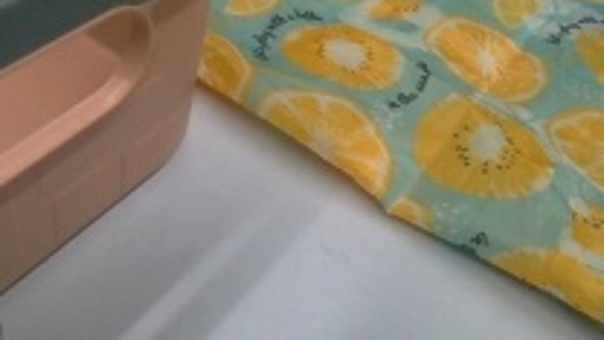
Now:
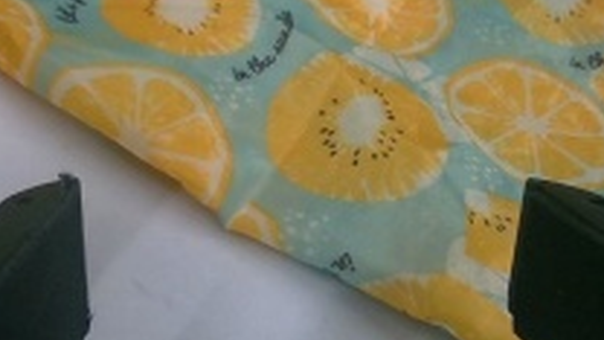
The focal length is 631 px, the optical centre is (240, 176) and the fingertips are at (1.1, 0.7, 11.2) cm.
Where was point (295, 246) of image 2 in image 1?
[442, 227]
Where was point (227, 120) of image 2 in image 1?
[386, 136]
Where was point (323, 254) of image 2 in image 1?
[464, 233]
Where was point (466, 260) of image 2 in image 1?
[572, 242]
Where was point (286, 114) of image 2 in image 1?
[428, 135]
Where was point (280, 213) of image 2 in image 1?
[429, 203]
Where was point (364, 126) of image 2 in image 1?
[490, 146]
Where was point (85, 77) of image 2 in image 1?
[285, 97]
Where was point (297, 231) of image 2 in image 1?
[444, 215]
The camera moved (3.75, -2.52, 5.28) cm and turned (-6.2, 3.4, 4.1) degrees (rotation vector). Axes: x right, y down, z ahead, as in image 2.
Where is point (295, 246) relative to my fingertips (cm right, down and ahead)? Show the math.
In image 1: (442, 227)
Lens distortion: small
With the camera's turn undone = (442, 227) rotated by (6.2, -3.4, -4.1) degrees = (402, 145)
Disparity in x = 402 - 295 = 107 px
Pixels from centre = 402 - 240 = 162 px
Depth = (focal length * move right - pixels from centre * move ahead) / disparity = (631 * 3.75 - 162 * 5.28) / 107 = (2366.25 - 855.36) / 107 = 1510.89 / 107 = 14.1 cm
Right of the camera = (x - centre x) * depth / focal length = (295 - 240) * 14.1 / 631 = 1.2 cm
Down from the camera = (y - centre y) * depth / focal length = (246 - 176) * 14.1 / 631 = 1.6 cm
From the fingertips = (right, down, depth) - fingertips = (1.2, 1.6, 14.1) - (1.1, 0.7, 11.2) = (0.1, 0.9, 2.9) cm
Between the fingers? no
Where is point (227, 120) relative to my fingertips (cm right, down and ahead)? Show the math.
In image 1: (386, 136)
Lens distortion: small
With the camera's turn undone = (386, 136) rotated by (6.2, -3.4, -4.1) degrees = (343, 59)
Disparity in x = 343 - 227 = 116 px
Pixels from centre = 343 - 240 = 103 px
Depth = (focal length * move right - pixels from centre * move ahead) / disparity = (631 * 3.75 - 103 * 5.28) / 116 = (2366.25 - 543.84) / 116 = 1822.41 / 116 = 15.7 cm
Right of the camera = (x - centre x) * depth / focal length = (227 - 240) * 15.7 / 631 = -0.3 cm
Down from the camera = (y - centre y) * depth / focal length = (120 - 176) * 15.7 / 631 = -1.4 cm
From the fingertips = (right, down, depth) - fingertips = (-0.3, -1.4, 15.7) - (1.1, 0.7, 11.2) = (-1.4, -2.1, 4.5) cm
Between the fingers? no
